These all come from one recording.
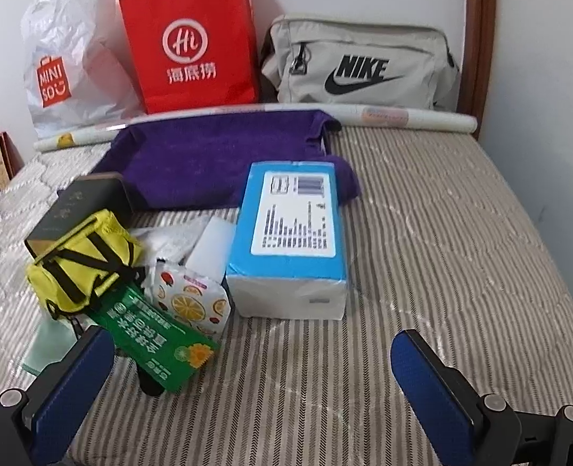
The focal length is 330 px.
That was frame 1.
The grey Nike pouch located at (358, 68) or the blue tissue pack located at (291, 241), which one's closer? the blue tissue pack
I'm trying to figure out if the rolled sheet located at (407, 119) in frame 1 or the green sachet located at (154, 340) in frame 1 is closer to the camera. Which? the green sachet
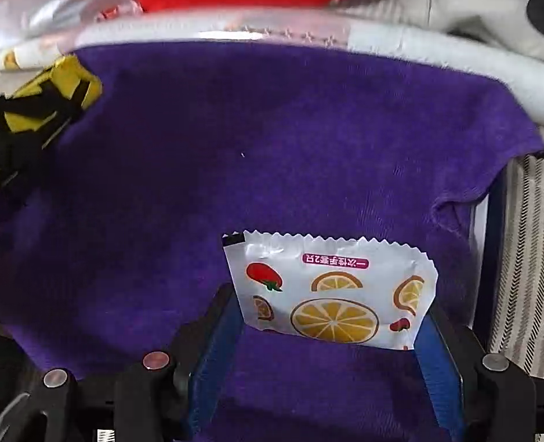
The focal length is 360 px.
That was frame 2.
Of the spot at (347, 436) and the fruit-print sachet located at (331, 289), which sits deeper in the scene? the spot at (347, 436)
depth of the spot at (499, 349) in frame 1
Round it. around 23 cm
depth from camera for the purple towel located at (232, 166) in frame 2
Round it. around 20 cm
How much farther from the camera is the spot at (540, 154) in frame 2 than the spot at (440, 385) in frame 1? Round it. 6 cm
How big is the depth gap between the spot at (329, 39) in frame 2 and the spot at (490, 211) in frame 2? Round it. around 4 cm
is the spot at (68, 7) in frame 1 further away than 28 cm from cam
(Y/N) Y
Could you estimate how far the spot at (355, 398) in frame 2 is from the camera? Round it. around 14 cm
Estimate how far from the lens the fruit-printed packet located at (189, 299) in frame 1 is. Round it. around 23 cm
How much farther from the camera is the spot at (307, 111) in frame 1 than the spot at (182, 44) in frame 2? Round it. 29 cm
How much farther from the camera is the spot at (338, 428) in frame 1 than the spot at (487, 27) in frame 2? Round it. 4 cm
